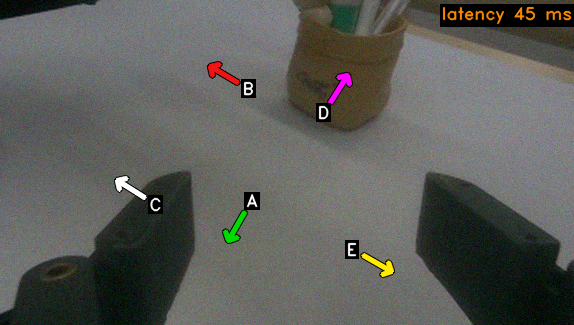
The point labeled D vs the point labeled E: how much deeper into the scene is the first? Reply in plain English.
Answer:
About 2.6 in.
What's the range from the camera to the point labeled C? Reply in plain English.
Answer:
About 9.1 in from the camera.
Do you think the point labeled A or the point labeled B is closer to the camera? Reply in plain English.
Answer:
Looks like the point labeled A.
